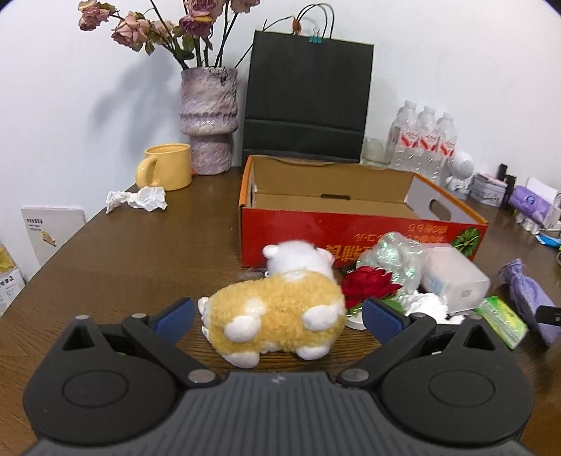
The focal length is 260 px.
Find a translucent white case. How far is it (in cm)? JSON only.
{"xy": [456, 277], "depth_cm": 21.5}
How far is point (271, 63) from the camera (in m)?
0.445
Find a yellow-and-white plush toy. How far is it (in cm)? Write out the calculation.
Pixel: (277, 316)
Edge pixels: (201, 316), (342, 293)
Span in pixels = √((342 − 201)² + (316 − 293)²) = 143 px
Actual span ≈ 9.9 cm
Distance from the camera = focal length × actual span ÷ span in pixels = 260 × 9.9 ÷ 143 = 18.0 cm
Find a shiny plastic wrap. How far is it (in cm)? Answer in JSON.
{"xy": [396, 254], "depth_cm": 23.1}
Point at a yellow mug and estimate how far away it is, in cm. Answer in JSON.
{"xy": [167, 172], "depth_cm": 44.5}
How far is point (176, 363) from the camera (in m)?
0.063
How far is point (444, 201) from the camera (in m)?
0.376
